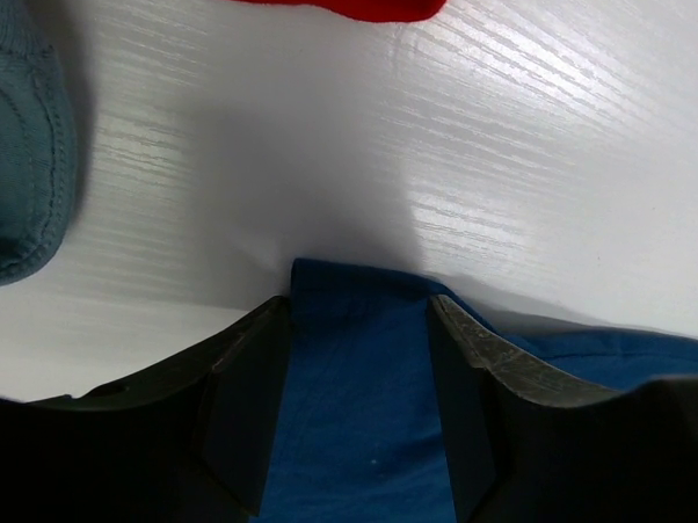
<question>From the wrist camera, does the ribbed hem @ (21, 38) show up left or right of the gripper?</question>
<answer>left</answer>
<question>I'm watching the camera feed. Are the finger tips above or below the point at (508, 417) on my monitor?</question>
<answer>above</answer>
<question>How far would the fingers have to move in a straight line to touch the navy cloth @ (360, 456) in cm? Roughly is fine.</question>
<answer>~9 cm</answer>
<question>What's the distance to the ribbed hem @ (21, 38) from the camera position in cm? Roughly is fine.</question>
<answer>~8 cm</answer>
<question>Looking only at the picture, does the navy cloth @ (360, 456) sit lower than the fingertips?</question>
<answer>yes</answer>
